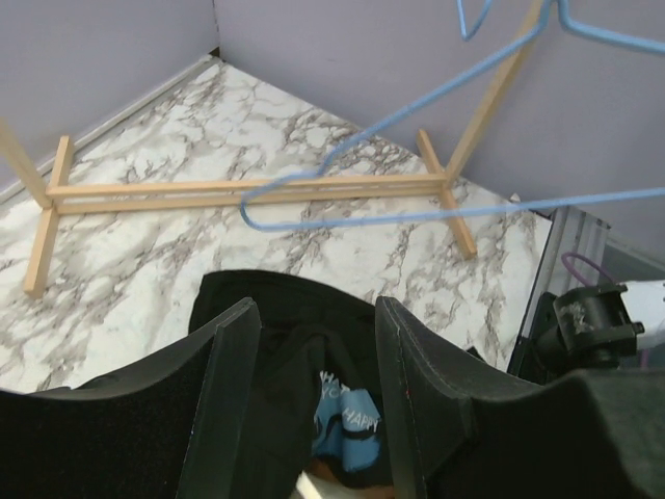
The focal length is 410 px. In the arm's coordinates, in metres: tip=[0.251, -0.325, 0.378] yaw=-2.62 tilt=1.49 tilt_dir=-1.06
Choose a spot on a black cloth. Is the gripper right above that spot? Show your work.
Black cloth: at (315, 399)
Going straight down, the gripper lands at: (294, 416)
Error right in the image ≈ 0.016 m
Error up in the image ≈ 0.016 m
Image right, in the arm's axes = (cos(yaw), sin(yaw)) = (cos(-2.62), sin(-2.62)) = (-0.867, -0.498)
Image up, in the arm's axes = (-sin(yaw), cos(yaw)) = (0.498, -0.867)
Move = error right × image right + error up × image up = 0.016 × (-0.867, -0.498) + 0.016 × (0.498, -0.867) = (-0.006, -0.022) m
Target = tip + move = (0.251, -0.325) + (-0.006, -0.022) = (0.245, -0.347) m
Length of the move = √((-0.006)² + (-0.022)²) = 0.023 m
Lined up (within 0.02 m)? 0.023 ≥ 0.02, so no
